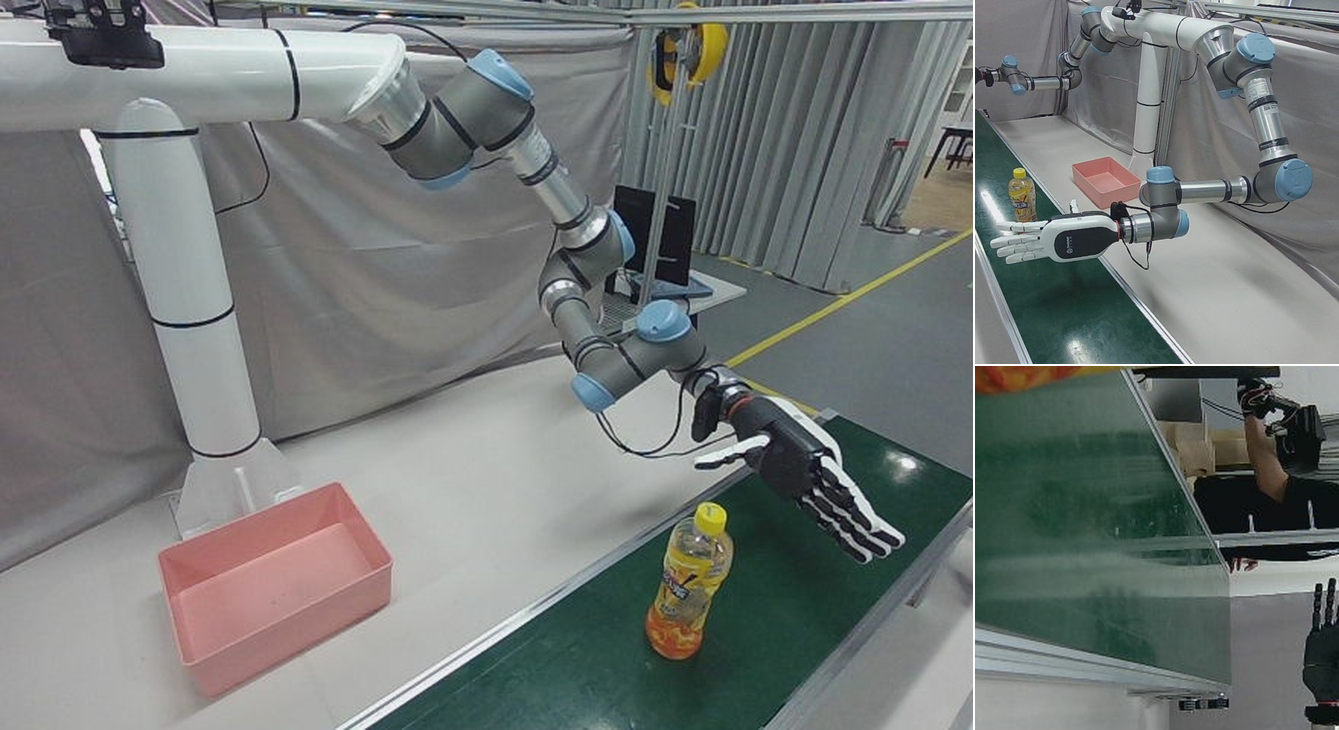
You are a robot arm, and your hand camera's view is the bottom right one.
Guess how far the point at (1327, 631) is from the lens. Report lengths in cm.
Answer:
Relative to the camera, the point at (1327, 631) sits at a depth of 134.0 centimetres.
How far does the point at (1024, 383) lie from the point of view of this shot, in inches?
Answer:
The camera is separated from the point at (1024, 383) by 10.8 inches.
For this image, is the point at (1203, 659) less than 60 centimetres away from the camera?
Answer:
No
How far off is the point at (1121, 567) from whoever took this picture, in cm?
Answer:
From the viewpoint of this photo, the point at (1121, 567) is 55.0 centimetres away.
